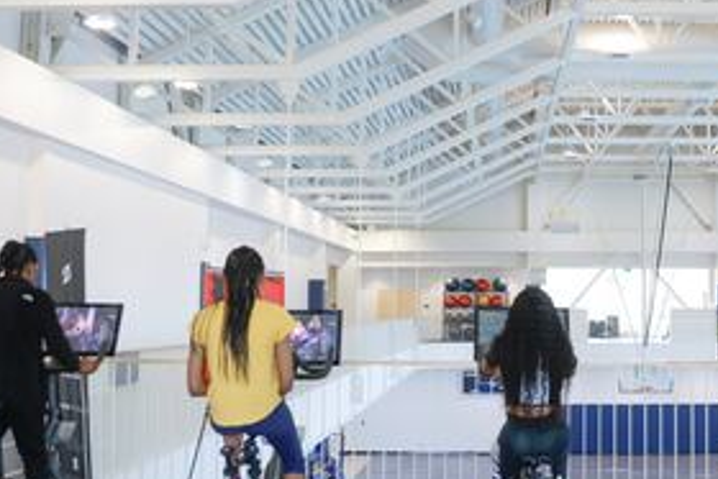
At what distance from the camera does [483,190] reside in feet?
81.5

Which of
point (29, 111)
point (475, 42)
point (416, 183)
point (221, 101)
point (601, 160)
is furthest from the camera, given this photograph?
point (601, 160)

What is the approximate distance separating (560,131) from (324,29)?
10.1m

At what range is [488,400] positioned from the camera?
20.5 m

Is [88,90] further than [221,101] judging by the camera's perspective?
No

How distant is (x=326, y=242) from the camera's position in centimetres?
2285

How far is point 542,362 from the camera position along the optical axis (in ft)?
13.5

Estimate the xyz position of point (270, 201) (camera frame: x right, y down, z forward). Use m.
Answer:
(-1.47, -0.67, 17.28)

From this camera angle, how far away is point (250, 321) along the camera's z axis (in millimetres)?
4034

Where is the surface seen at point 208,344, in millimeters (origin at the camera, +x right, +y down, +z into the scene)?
(-593, 423, 4151)

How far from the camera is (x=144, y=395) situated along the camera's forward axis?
6.59 meters

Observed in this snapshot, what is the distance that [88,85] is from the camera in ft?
34.8

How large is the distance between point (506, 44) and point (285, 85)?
8.15 ft

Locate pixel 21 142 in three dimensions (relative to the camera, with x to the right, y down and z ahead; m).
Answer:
(-3.07, -0.91, 9.65)

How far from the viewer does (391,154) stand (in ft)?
62.0

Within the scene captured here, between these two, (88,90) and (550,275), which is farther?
(550,275)

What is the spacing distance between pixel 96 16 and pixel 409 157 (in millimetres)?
10208

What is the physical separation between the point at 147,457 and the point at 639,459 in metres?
15.1

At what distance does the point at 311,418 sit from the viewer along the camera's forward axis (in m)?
11.5

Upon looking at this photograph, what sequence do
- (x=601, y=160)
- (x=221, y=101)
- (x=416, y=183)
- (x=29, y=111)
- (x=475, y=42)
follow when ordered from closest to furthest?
(x=29, y=111), (x=475, y=42), (x=221, y=101), (x=416, y=183), (x=601, y=160)

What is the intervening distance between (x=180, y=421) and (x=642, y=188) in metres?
20.0

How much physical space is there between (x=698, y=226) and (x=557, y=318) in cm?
2243

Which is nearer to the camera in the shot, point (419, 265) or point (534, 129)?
point (534, 129)
